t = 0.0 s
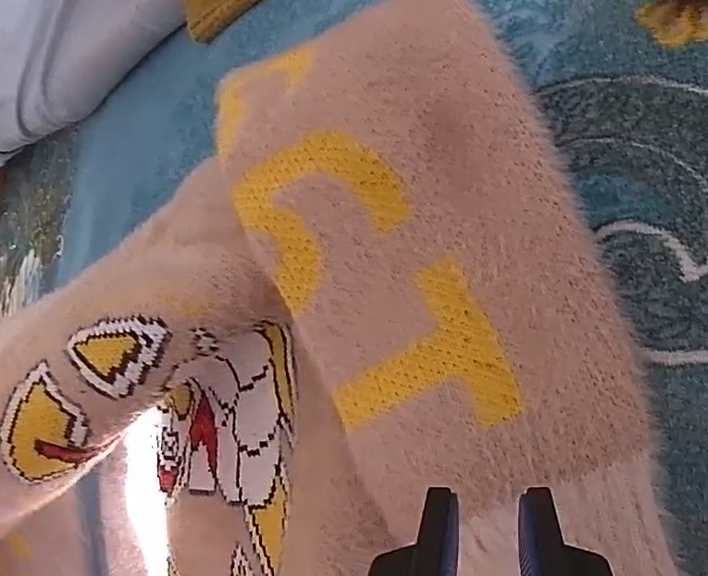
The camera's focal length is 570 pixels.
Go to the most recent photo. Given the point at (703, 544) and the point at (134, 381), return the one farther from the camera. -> point at (134, 381)
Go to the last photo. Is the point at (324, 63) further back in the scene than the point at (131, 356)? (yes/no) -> No.
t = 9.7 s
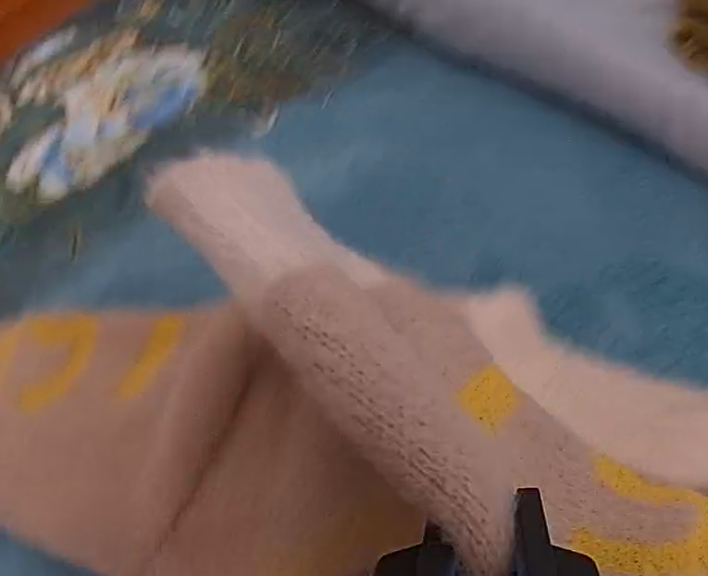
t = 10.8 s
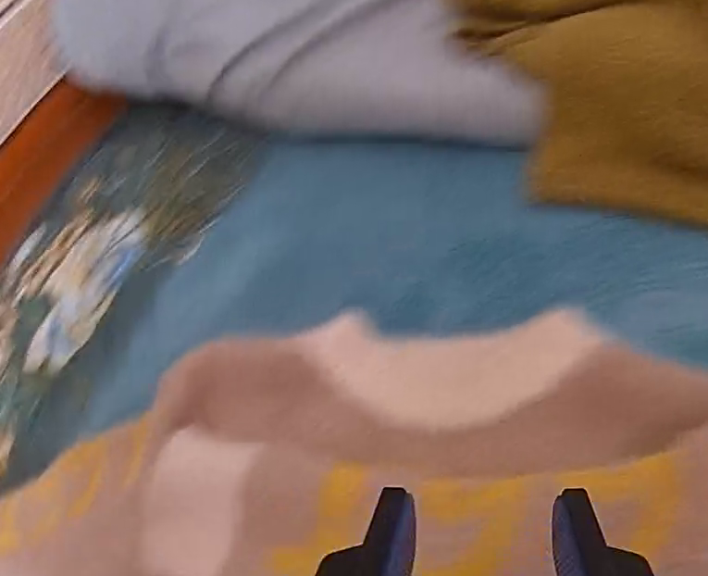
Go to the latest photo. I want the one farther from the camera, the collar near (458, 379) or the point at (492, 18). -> point at (492, 18)
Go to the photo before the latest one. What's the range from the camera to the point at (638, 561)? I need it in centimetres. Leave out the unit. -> 12.8
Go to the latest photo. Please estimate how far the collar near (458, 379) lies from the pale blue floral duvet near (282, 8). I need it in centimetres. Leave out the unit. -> 40.4
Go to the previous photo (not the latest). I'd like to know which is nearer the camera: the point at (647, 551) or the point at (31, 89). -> point at (647, 551)
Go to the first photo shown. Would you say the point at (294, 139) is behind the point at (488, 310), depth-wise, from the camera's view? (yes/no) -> Yes.
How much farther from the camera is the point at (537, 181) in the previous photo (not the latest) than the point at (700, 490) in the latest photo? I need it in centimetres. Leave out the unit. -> 17.0
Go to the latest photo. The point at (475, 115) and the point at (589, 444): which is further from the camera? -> point at (475, 115)
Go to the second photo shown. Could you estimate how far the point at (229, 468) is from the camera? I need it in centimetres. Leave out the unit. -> 21.3
